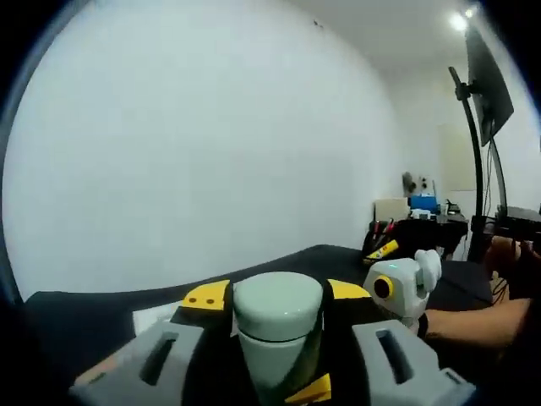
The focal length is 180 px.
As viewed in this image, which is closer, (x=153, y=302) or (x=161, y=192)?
(x=153, y=302)

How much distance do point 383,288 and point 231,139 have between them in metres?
0.533

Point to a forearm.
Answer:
(475, 327)

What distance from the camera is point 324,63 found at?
2.689 feet

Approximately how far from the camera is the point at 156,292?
1.195ft

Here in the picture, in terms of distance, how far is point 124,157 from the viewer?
34.2 centimetres

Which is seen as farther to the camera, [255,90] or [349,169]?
[349,169]

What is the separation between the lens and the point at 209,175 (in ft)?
1.599

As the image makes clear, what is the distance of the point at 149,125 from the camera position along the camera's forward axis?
37.6 cm

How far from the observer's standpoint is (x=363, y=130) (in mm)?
1015

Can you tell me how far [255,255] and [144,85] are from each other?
66.0cm

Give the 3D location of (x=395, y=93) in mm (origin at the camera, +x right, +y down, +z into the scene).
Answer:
(1469, -1328, 1510)

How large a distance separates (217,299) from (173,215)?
0.421 metres

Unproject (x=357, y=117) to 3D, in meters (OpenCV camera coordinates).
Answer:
(0.544, -0.551, 0.985)

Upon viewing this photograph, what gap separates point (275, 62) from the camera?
618mm

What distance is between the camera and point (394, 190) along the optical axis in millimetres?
1354

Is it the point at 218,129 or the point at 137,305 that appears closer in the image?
the point at 137,305

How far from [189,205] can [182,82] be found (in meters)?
0.391
